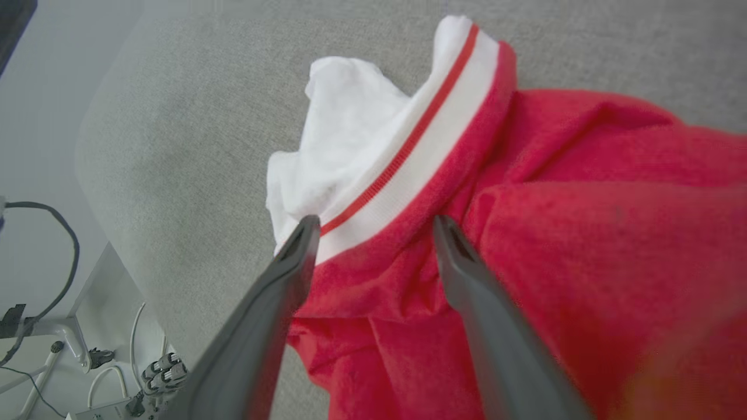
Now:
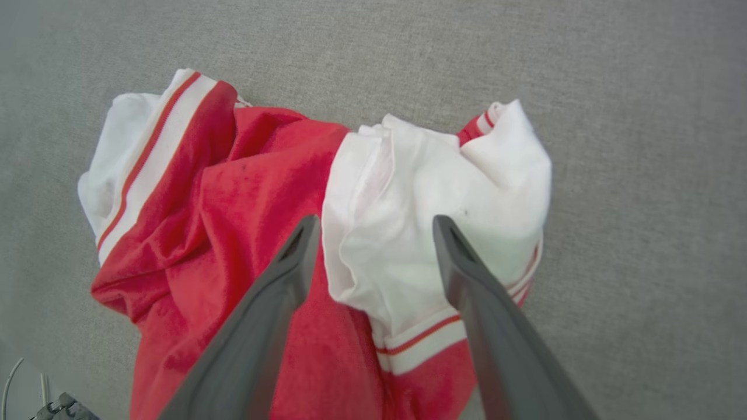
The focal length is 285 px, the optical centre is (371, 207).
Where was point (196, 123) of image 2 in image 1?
[486, 107]
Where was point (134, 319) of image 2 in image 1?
[311, 369]
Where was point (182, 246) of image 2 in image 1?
[427, 306]
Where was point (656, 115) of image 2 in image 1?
out of view
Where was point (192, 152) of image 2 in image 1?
[470, 155]
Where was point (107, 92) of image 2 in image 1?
[295, 56]
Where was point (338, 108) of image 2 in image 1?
[684, 110]
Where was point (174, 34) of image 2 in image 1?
out of view
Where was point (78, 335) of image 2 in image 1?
hidden
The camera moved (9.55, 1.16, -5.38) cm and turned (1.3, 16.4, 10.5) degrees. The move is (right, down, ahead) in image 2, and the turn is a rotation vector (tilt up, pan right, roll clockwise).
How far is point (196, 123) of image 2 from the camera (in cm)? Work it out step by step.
Match in image 1: (486, 107)
Lens distortion: small
Corrected for the turn = (486, 107) rotated by (-1.3, -16.4, -10.5) degrees = (381, 109)
Disparity in x = 381 - 196 = 185 px
Pixels from centre = 381 - 371 = 10 px
Depth = (focal length * move right - pixels from centre * move ahead) / disparity = (285 * 9.55 - 10 * (-5.38)) / 185 = (2721.75 - (-53.8)) / 185 = 2775.55 / 185 = 15.0 cm
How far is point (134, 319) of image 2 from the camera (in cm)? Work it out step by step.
Match in image 1: (311, 369)
Lens distortion: too large to triangulate
Depth ~ 16.1 cm
